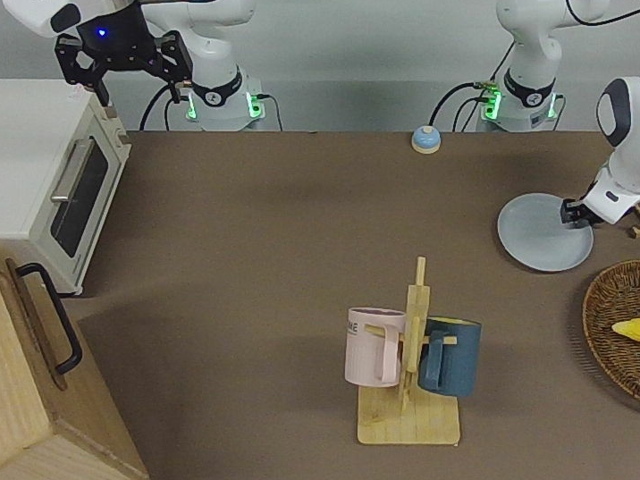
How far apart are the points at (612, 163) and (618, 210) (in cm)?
7.8
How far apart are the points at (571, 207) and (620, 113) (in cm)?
22.5
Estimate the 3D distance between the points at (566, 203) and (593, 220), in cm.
8.7
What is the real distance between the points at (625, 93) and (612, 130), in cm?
5.8
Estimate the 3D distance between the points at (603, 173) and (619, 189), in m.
0.037
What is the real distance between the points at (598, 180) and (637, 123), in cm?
12.0
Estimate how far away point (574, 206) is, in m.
1.020
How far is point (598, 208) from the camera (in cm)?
90.3
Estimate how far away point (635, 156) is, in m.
0.830
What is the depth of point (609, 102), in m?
0.868
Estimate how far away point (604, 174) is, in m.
0.912
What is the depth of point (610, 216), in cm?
89.9
